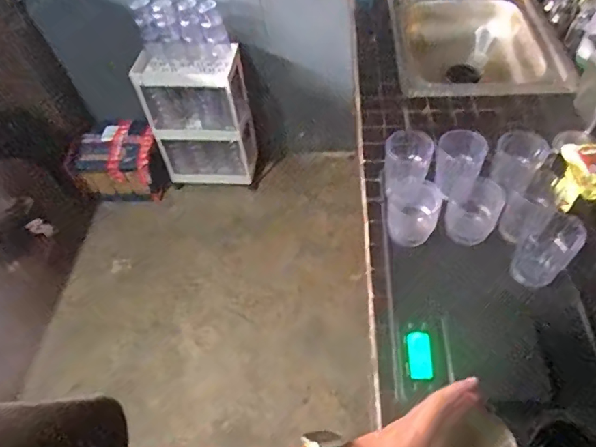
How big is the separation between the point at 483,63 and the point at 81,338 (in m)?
1.63

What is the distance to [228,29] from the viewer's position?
1692mm

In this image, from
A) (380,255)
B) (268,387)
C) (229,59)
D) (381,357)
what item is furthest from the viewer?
(229,59)

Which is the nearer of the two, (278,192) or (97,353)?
(97,353)

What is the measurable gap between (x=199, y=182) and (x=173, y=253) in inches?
13.63

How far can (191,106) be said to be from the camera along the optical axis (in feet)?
6.27

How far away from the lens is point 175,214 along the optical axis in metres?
2.12

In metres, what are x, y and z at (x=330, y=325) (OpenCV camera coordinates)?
(0.113, 0.349, 1.630)

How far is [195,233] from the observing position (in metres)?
2.05

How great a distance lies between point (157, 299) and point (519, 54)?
1498mm

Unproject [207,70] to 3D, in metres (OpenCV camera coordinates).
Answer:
(-0.342, -0.581, 1.799)

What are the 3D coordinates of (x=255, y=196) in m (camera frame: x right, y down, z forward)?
(-0.189, -0.122, 2.121)

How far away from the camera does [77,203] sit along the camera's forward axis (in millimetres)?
2050

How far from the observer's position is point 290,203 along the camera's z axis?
2.10 metres

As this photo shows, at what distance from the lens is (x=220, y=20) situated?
1.67 meters

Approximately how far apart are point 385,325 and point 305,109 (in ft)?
4.90

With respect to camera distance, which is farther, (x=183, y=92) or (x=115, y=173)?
(x=115, y=173)

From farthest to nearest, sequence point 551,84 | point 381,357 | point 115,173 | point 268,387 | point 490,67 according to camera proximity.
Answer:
1. point 115,173
2. point 268,387
3. point 490,67
4. point 551,84
5. point 381,357

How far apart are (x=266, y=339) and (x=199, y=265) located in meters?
0.47

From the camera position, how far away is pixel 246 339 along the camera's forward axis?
164.1 cm

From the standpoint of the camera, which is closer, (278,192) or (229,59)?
(229,59)

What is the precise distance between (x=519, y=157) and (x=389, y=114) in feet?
1.09

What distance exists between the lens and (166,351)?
5.667 feet
